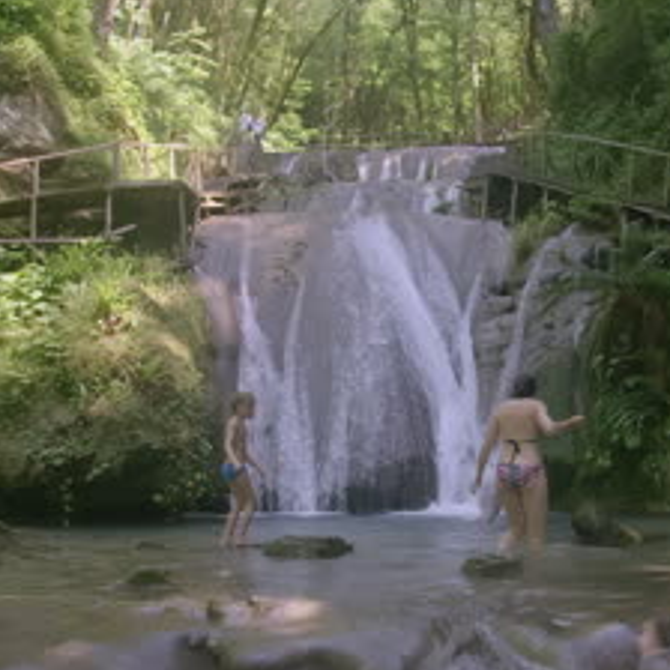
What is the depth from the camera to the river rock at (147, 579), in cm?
874.2
